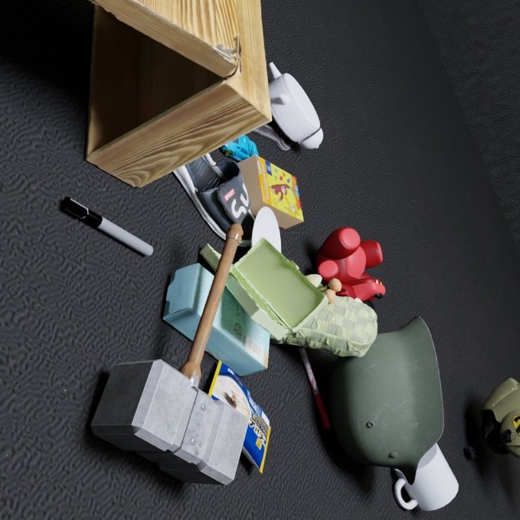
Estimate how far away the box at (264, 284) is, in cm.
96.6
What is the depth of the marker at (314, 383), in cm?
115.0
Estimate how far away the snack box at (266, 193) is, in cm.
121.5
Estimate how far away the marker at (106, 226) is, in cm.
86.4
